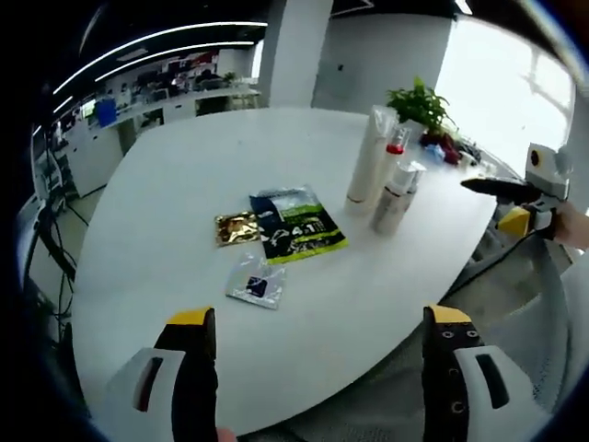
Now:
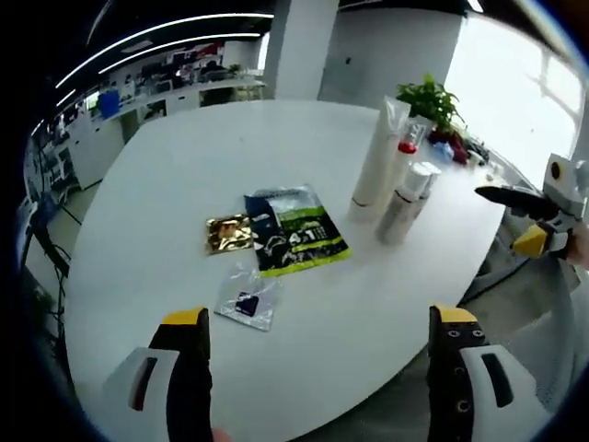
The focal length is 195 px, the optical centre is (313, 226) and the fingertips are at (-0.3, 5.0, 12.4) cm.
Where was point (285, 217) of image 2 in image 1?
[288, 213]
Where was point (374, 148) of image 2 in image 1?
[364, 151]
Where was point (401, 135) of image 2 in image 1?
[389, 139]
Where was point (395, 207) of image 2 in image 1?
[385, 201]
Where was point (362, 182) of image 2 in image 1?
[355, 181]
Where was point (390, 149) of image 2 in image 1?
[379, 151]
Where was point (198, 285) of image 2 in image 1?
[208, 275]
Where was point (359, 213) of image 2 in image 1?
[354, 208]
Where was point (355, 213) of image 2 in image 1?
[350, 208]
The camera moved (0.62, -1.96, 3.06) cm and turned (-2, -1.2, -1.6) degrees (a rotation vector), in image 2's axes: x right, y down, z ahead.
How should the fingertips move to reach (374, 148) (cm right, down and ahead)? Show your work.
Match in image 1: (364, 151)
Lens distortion: small
With the camera's turn undone = (364, 151) rotated by (2, 1.2, 1.6) degrees = (371, 144)
Parallax in y = 144 - 148 = -4 px, too small to triangulate
Depth by eye ≈ 21.6 cm
Right of the camera ≈ 7.4 cm
Down from the camera ≈ -9.5 cm
Offset = (right, down, depth) - fingertips = (7.4, -9.5, 21.6) - (-0.3, 5.0, 12.4) = (7.7, -14.5, 9.2) cm
Between the fingers? no
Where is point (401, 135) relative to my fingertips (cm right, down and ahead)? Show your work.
Match in image 1: (389, 139)
Lens distortion: too large to triangulate
Depth by eye ≈ 22.9 cm
Right of the camera ≈ 12.2 cm
Down from the camera ≈ -12.6 cm
Offset = (right, down, depth) - fingertips = (12.2, -12.6, 22.9) - (-0.3, 5.0, 12.4) = (12.5, -17.6, 10.5) cm
Between the fingers? no
